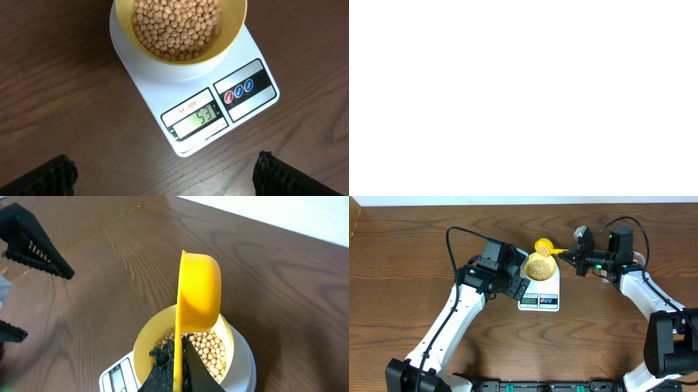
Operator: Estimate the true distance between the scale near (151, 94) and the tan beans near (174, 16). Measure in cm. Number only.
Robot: 9.0
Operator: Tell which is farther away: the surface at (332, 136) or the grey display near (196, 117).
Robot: surface at (332, 136)
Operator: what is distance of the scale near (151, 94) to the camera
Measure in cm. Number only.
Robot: 23.7
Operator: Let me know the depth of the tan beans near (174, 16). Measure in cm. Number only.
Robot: 21.5
